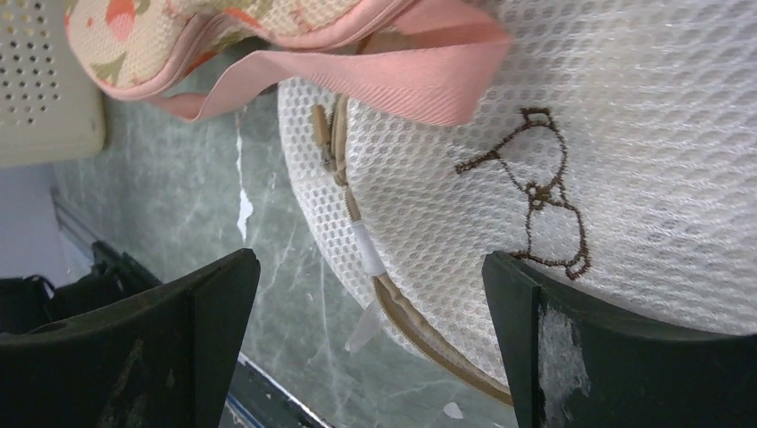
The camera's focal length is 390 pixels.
Question: Lateral shift needed to align the end effector with the bag at 143,40? Tell me briefly.
Answer: 10.1 cm to the left or so.

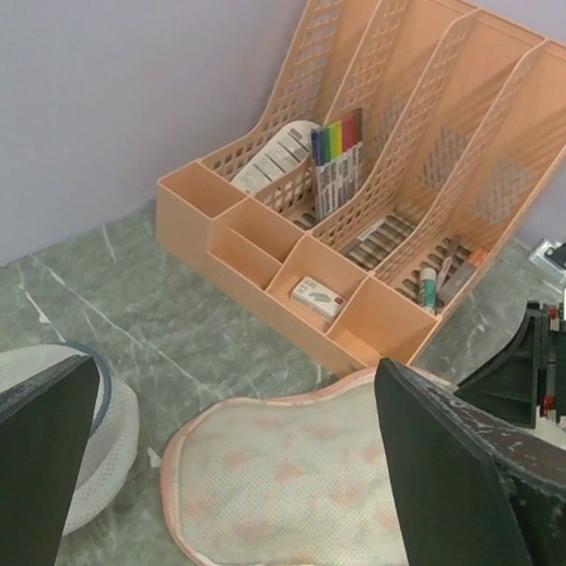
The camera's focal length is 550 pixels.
Question: Lateral shift needed to align the end effector with the small box at 312,294? Tell me briefly.
Answer: 6.2 cm to the right or so.

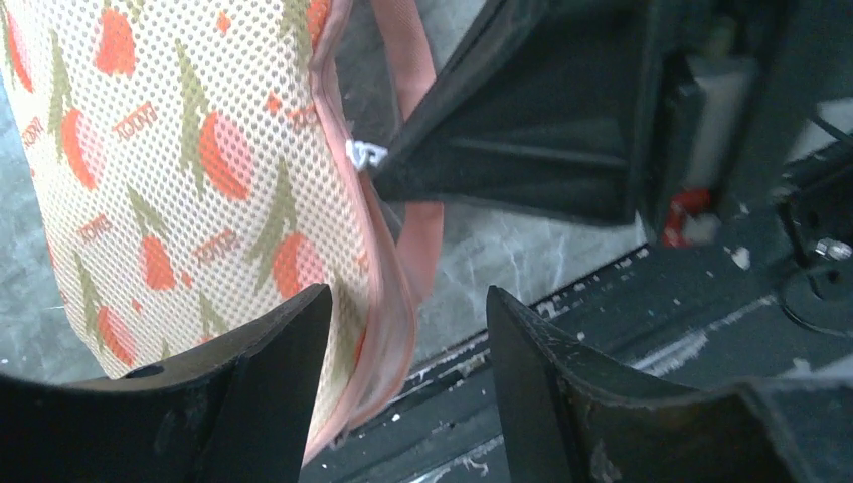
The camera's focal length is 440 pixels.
Question: Lateral shift needed to align the end effector with the bag at 211,208? Tell me briefly.
Answer: 7.2 cm to the left or so.

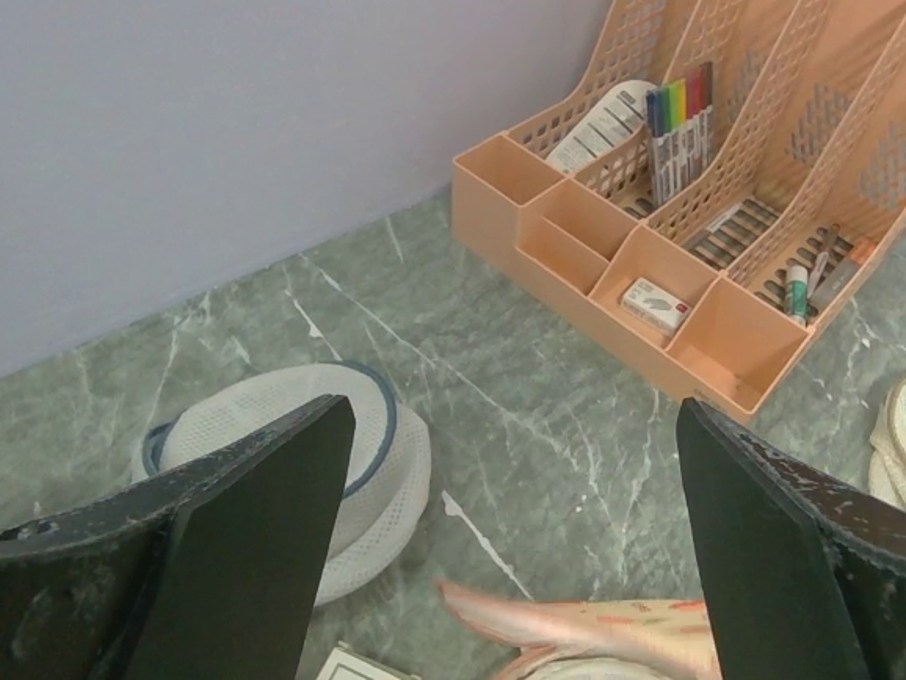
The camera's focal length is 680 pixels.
Question: Lateral shift needed to align the end effector with the small box at 646,300? Tell me briefly.
Answer: 9.3 cm to the right or so.

